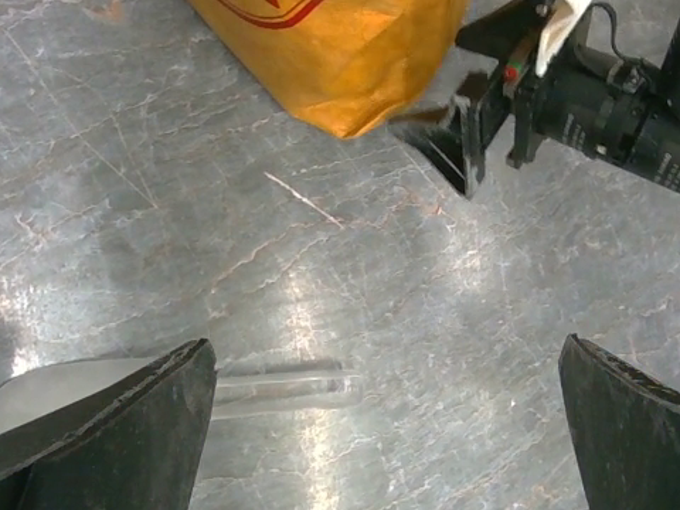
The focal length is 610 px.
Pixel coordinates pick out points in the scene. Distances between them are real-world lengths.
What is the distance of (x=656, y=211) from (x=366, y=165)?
31.5 cm

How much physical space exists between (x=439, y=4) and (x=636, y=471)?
13.47 inches

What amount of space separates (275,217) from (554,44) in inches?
8.43

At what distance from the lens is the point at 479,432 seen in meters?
0.506

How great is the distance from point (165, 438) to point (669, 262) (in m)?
0.594

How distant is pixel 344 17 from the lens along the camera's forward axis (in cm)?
30.8

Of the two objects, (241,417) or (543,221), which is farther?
(543,221)

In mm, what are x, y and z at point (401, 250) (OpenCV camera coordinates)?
(49, -4, 470)

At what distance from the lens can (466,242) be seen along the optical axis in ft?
1.617

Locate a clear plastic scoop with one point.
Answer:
(274, 387)

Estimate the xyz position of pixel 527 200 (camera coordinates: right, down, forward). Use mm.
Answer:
(162, -47, 515)

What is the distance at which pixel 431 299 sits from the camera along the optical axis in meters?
0.482

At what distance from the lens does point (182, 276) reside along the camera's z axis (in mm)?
411

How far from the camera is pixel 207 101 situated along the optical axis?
412 millimetres

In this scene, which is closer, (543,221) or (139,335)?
(139,335)

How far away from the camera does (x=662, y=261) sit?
58.0 cm

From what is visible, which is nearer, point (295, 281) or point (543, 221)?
point (295, 281)

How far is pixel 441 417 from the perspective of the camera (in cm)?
49.0
